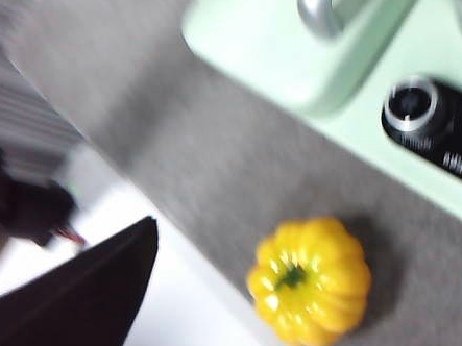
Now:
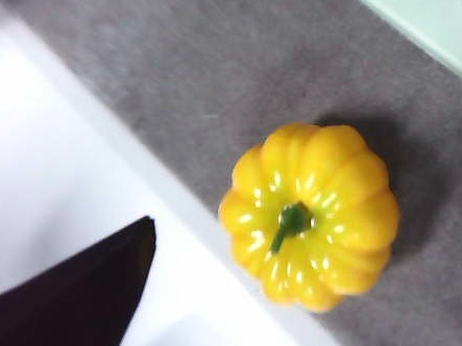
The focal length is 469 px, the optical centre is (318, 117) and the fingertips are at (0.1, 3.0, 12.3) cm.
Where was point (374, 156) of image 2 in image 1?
[349, 234]
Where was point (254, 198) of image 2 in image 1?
[270, 266]
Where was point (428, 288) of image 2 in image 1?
[401, 338]
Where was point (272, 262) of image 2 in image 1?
[281, 311]
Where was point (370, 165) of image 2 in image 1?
[345, 238]
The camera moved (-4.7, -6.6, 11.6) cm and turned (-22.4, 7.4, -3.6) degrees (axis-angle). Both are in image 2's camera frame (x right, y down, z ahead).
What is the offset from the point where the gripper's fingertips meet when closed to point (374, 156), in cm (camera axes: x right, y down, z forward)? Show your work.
In image 1: (349, 234)
Lens distortion: small
Without the rotation = (349, 234) rotated by (22.4, -7.4, 3.6) degrees = (286, 47)
Parallax in y = 47 - 156 = -109 px
Pixels from centre = 47 - 117 = -70 px
Depth = (focal length * move down - pixels from centre * move ahead) / parallax = (469 * (-6.6) - (-70) * 11.6) / (-109) = (-3095.4 - (-812)) / (-109) = -2283.4 / (-109) = 20.9 cm
Right of the camera = (x - centre x) * depth / focal length = (374 - 318) * 20.9 / 469 = 2.5 cm
Down from the camera = (y - centre y) * depth / focal length = (156 - 117) * 20.9 / 469 = 1.7 cm
From the fingertips = (right, down, depth) - fingertips = (2.5, 1.7, 20.9) - (0.1, 3.0, 12.3) = (2.4, -1.3, 8.6) cm
Between the fingers? no
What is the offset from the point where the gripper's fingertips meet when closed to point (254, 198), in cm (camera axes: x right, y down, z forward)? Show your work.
In image 1: (270, 266)
Lens distortion: small
Without the rotation = (270, 266) rotated by (22.4, -7.4, 3.6) degrees = (207, 74)
Parallax in y = 74 - 198 = -124 px
Pixels from centre = 74 - 117 = -43 px
Depth = (focal length * move down - pixels from centre * move ahead) / parallax = (469 * (-6.6) - (-43) * 11.6) / (-124) = (-3095.4 - (-498.8)) / (-124) = -2596.6 / (-124) = 20.9 cm
Right of the camera = (x - centre x) * depth / focal length = (254 - 318) * 20.9 / 469 = -2.9 cm
Down from the camera = (y - centre y) * depth / focal length = (198 - 117) * 20.9 / 469 = 3.6 cm
From the fingertips = (right, down, depth) - fingertips = (-2.9, 3.6, 20.9) - (0.1, 3.0, 12.3) = (-3.0, 0.6, 8.6) cm
Between the fingers? no
